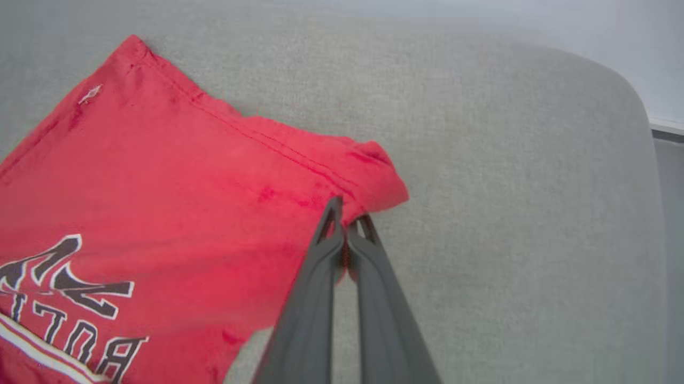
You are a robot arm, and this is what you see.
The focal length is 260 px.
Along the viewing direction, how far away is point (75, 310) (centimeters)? 20.1 cm
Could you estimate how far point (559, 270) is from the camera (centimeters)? 23.3 cm
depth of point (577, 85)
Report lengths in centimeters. 29.3 cm
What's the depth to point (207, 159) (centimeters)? 23.3 cm
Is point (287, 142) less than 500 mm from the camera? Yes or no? yes
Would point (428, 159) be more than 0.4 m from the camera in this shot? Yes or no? no
